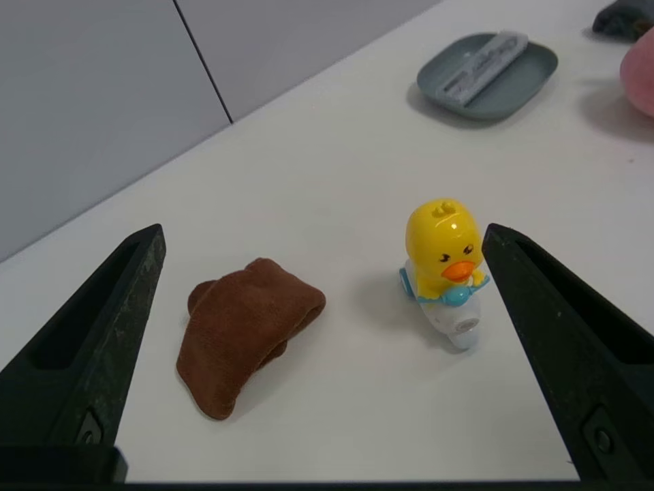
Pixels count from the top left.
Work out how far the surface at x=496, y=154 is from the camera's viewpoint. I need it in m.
0.473 m.
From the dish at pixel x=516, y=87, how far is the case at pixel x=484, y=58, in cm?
4.9 cm.
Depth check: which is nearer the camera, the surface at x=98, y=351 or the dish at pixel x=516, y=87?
The surface at x=98, y=351.
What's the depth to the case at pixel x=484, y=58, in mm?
519 mm.
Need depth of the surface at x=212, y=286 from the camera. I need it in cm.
37.3 cm.
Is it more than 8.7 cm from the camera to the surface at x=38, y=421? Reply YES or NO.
NO.
